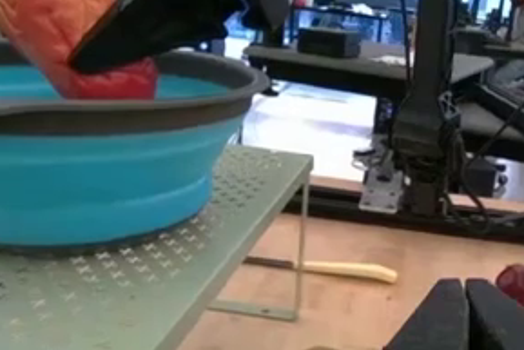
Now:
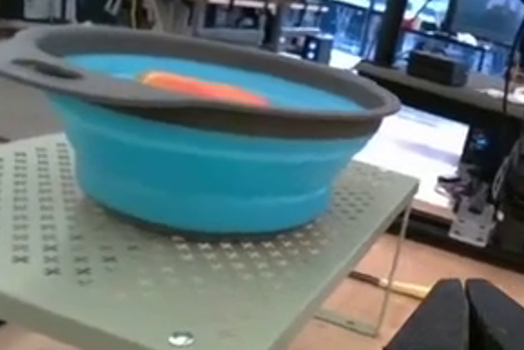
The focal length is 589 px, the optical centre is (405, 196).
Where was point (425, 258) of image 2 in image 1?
[338, 234]
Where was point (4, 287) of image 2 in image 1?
out of view
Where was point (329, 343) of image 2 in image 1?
[246, 335]
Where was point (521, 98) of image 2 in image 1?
[412, 62]
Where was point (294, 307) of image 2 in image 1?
[179, 306]
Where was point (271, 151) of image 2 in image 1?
[126, 148]
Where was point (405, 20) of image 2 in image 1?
out of view
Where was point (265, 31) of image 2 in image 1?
hidden
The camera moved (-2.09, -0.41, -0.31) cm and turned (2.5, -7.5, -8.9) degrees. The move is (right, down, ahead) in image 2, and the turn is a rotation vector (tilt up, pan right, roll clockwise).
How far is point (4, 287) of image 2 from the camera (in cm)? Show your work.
Same point in image 1: out of view, so can't triangulate
Depth ≈ 22.2 cm
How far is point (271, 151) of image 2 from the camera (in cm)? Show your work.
Same point in image 1: (126, 148)
Lens distortion: small
Without the rotation = (126, 148) rotated by (-2.5, 7.5, 8.9) degrees = (224, 141)
Disparity in x = 224 - 271 = -47 px
Pixels from centre = 224 - 405 = -181 px
Depth = (focal length * move right - pixels from centre * move ahead) / disparity = (589 * (-2.09) - (-181) * (-0.31)) / (-47) = (-1231.01 - 56.11) / (-47) = -1287.12 / (-47) = 27.4 cm
